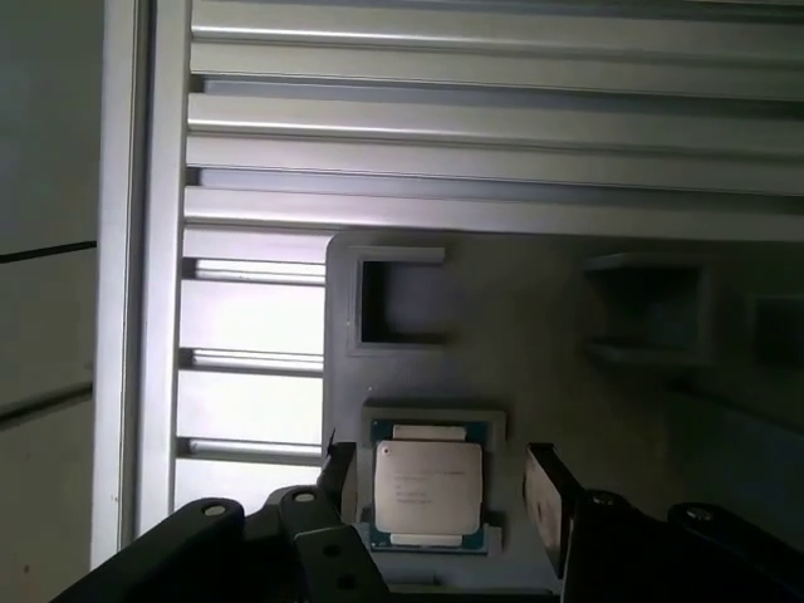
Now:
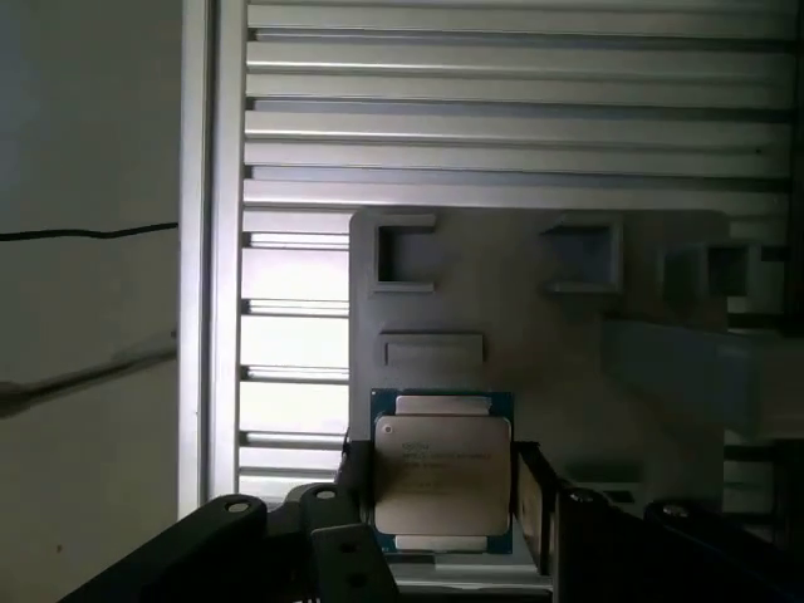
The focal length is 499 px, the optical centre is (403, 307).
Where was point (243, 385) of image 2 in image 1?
[180, 461]
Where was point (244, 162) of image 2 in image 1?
[186, 163]
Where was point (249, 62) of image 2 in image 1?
[196, 26]
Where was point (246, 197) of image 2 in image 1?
[189, 211]
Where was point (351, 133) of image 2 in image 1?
[332, 128]
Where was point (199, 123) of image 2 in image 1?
[126, 109]
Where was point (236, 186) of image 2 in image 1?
[176, 195]
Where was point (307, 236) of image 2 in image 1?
[269, 266]
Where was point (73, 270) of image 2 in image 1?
[49, 269]
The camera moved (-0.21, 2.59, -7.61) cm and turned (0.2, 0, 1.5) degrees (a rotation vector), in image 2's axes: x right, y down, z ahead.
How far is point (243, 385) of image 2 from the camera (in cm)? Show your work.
Same point in image 1: (180, 461)
Lens distortion: small
With the camera's turn undone = (180, 461) rotated by (-0.2, 0, -1.5) degrees = (184, 469)
Disparity in y = 469 - 385 = 84 px
Pixels from centre = 469 - 307 = 162 px
Depth = (focal length * move down - pixels from centre * move ahead) / disparity = (499 * 2.59 - 162 * (-7.61)) / 84 = (1292.41 - (-1232.82)) / 84 = 2525.23 / 84 = 30.1 cm
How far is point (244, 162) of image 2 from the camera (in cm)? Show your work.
Same point in image 1: (186, 163)
Lens distortion: small
With the camera's turn undone = (186, 163) rotated by (-0.2, 0, -1.5) degrees = (183, 171)
Disparity in x = 183 - 244 = -61 px
Pixels from centre = 183 - 403 = -220 px
Depth = (focal length * move right - pixels from centre * move ahead) / disparity = (499 * (-0.21) - (-220) * (-7.61)) / (-61) = (-104.79 - 1674.2) / (-61) = -1778.99 / (-61) = 29.2 cm
